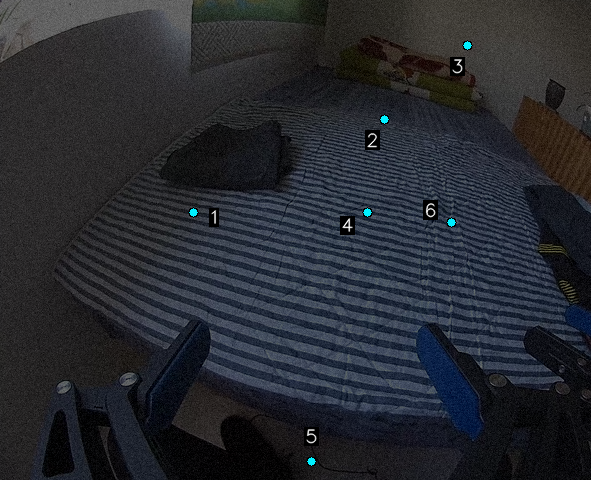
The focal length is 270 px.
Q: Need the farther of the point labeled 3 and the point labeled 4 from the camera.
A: the point labeled 3
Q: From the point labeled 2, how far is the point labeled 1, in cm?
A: 85.9 centimeters
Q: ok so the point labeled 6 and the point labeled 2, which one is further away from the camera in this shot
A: the point labeled 2
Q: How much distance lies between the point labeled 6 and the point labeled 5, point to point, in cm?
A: 88.7 centimeters
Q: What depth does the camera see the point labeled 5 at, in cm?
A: 68.7 centimeters
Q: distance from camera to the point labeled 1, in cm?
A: 54.4 centimeters
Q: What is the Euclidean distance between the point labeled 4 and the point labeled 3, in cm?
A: 187.3 centimeters
